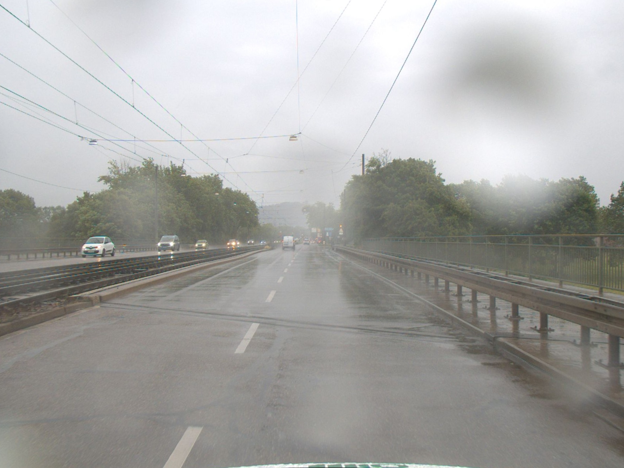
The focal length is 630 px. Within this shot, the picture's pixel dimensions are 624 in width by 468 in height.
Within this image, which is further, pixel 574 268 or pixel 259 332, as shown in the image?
pixel 574 268

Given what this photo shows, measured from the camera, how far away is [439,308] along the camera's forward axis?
13.0m

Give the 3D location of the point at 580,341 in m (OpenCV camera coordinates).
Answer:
(3.53, 1.35, 8.22)

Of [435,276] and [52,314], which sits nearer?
[52,314]

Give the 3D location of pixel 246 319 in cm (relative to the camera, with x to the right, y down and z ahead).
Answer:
(-118, 148, 1142)

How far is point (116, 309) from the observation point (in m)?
12.9

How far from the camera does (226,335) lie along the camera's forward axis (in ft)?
31.9

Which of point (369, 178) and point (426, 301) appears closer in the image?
point (426, 301)

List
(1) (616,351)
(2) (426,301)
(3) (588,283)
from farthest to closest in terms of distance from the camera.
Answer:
(3) (588,283), (2) (426,301), (1) (616,351)

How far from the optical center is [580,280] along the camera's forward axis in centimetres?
1606

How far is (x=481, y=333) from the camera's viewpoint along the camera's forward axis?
32.0 feet

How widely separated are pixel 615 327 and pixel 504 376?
50.6 inches

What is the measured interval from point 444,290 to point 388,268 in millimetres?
11865

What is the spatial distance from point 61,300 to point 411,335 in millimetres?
7997

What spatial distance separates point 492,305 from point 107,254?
140 ft

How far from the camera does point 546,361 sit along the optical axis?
7.29 metres

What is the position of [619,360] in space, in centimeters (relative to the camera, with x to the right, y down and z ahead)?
(336, 131, 682)

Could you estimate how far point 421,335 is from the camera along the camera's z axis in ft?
32.5

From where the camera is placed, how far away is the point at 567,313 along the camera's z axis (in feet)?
26.4

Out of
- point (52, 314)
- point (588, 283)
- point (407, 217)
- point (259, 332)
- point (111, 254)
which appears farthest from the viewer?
point (407, 217)

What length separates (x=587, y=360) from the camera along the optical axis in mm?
7230

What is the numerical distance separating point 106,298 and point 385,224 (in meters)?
57.1

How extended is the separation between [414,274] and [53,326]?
13.5m
